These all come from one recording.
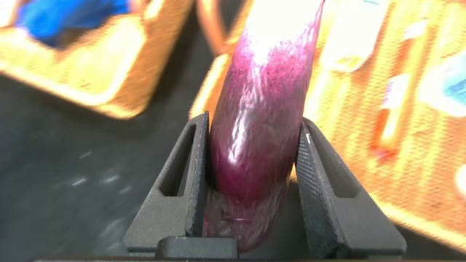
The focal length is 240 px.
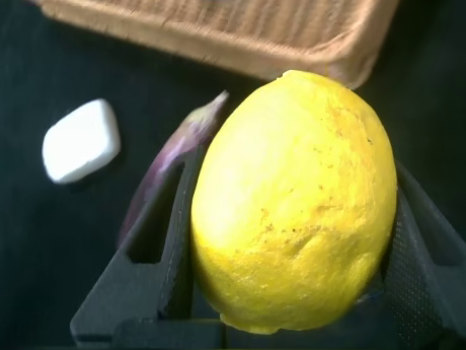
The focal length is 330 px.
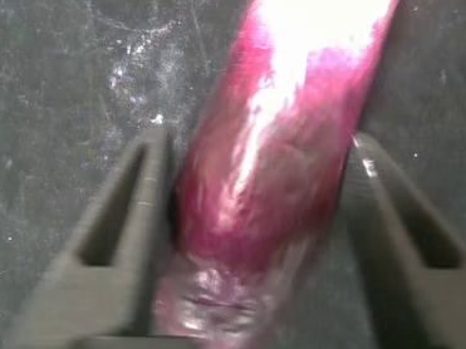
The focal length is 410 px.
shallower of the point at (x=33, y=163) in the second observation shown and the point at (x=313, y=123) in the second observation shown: point at (x=313, y=123) in the second observation shown
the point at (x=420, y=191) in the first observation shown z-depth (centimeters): 26.1
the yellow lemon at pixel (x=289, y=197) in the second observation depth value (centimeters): 9.0
